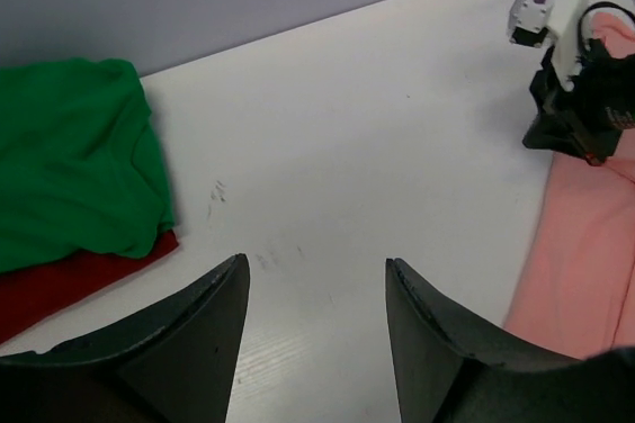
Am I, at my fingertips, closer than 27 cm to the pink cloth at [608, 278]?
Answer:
no
